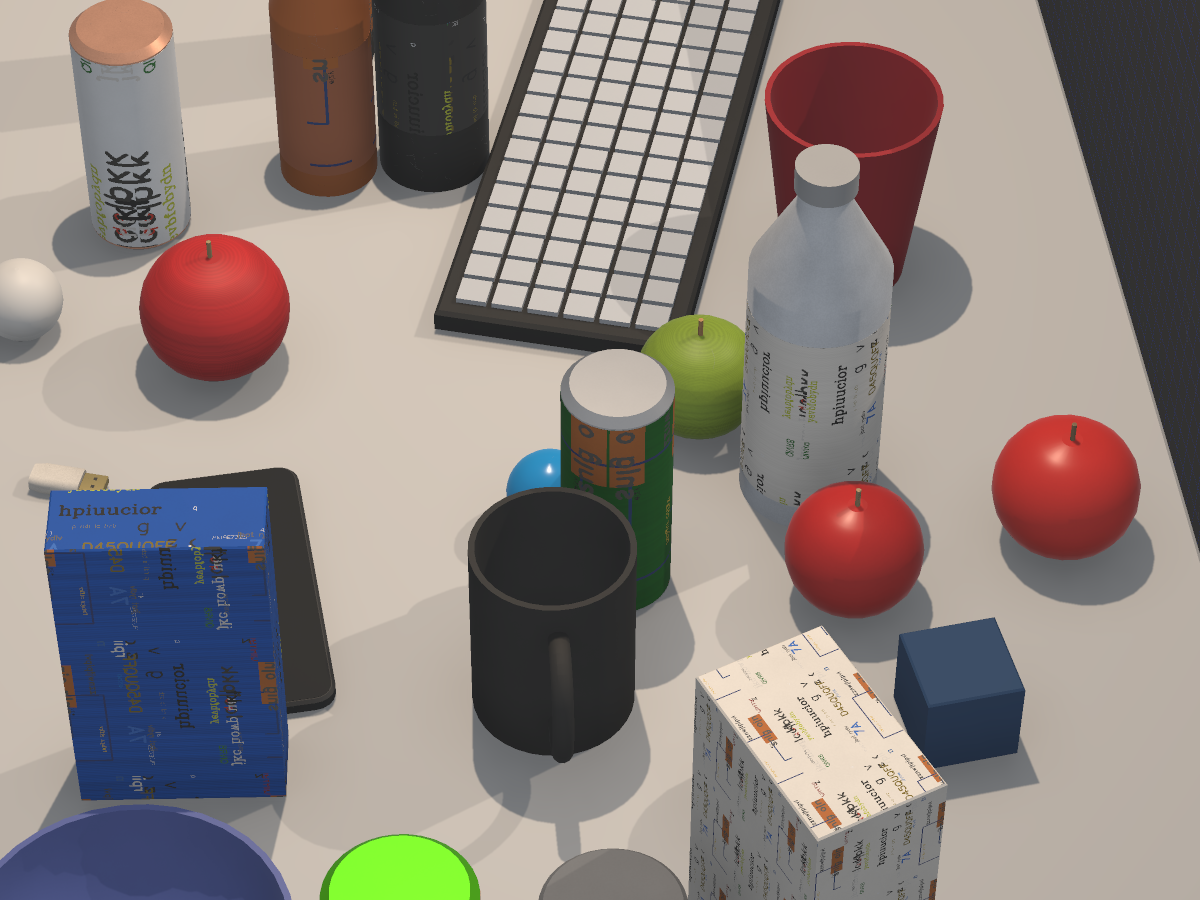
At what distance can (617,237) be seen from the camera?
1.95m

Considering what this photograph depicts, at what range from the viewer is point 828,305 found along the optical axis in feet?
5.63

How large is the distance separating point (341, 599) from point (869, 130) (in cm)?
38.9

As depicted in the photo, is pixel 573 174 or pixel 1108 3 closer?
pixel 573 174

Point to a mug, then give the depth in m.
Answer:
(548, 651), 1.665 m

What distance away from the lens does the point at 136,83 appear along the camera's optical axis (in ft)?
6.16

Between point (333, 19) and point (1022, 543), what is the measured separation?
17.83 inches

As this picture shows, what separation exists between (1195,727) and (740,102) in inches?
18.96

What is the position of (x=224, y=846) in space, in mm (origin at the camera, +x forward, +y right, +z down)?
(1623, -165, 175)

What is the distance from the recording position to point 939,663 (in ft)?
5.57

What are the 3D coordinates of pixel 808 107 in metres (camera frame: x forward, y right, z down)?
(1.924, 0.109, -0.179)

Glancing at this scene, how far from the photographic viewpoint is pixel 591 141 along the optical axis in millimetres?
1999

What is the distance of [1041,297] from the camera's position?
1.94 m

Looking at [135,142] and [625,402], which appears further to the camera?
[135,142]

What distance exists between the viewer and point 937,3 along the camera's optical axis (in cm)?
211.2

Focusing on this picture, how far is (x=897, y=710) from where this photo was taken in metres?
1.74

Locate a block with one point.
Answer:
[959,692]

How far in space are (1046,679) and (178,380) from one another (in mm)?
473

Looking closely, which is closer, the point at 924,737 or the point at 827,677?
the point at 827,677
